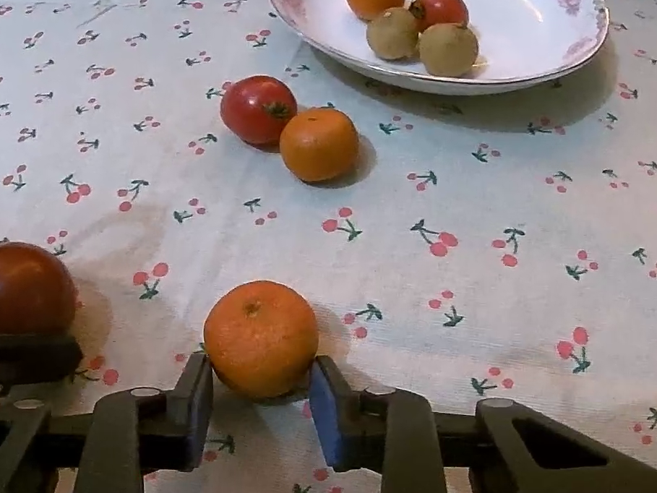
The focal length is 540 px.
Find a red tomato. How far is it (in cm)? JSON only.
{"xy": [258, 106], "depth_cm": 22.0}
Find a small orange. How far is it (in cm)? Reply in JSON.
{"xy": [262, 337], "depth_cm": 14.1}
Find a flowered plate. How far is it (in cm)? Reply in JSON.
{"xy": [539, 14], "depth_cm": 25.8}
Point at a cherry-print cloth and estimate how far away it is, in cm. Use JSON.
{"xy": [579, 246], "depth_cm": 18.6}
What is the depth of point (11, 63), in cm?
30.7
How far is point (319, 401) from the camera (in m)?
0.125
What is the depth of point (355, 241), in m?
0.203
